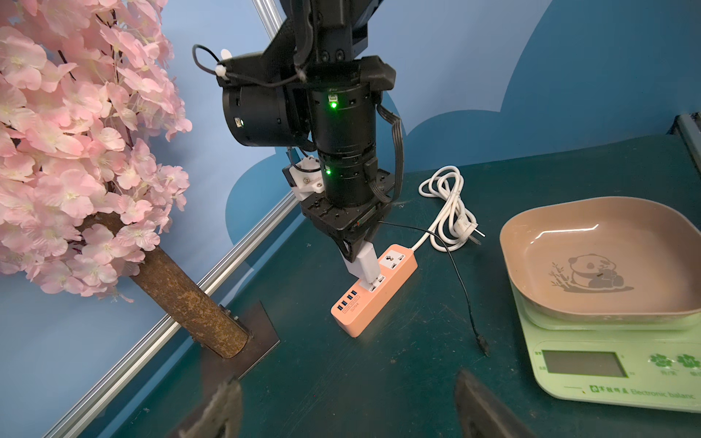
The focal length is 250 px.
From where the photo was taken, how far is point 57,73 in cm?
23.5

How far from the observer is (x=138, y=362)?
1.382ft

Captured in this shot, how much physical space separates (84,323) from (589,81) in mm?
903

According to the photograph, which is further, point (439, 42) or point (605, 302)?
point (439, 42)

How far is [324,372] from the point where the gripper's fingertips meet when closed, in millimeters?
269

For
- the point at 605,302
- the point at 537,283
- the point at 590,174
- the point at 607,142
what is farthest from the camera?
the point at 607,142

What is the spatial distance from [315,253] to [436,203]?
271 mm

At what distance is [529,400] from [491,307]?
0.316 feet

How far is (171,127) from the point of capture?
32.5 centimetres

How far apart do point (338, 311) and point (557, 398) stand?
245 mm

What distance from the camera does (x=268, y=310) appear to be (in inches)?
18.51

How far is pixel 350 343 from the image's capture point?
0.349 m

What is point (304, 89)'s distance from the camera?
0.181 m

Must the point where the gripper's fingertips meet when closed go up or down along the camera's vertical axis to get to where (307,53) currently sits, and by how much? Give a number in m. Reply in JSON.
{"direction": "up", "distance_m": 0.159}

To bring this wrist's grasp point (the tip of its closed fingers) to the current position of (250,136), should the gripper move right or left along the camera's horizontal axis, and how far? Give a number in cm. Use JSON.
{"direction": "left", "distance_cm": 7.8}

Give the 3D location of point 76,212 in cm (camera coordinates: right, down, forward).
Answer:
(-25.4, -2.3, 23.1)

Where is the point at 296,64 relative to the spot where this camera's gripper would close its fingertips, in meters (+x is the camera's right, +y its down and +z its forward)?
(-0.033, -0.157, 0.066)

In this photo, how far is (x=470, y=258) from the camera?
366mm

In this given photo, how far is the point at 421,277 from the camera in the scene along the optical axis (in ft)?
1.241

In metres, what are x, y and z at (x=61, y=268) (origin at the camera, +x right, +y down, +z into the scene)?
(-0.300, 0.029, 0.258)

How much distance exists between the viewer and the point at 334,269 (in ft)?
1.563

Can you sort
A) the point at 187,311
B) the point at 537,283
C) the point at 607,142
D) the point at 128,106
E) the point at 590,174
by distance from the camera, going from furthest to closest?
1. the point at 607,142
2. the point at 590,174
3. the point at 187,311
4. the point at 128,106
5. the point at 537,283

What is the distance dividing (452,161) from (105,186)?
636 millimetres

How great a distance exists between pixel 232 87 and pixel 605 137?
1.951 feet

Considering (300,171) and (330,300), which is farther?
(330,300)

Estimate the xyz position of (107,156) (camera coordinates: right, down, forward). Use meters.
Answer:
(-0.258, -0.083, 0.265)

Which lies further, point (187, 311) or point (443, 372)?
point (187, 311)
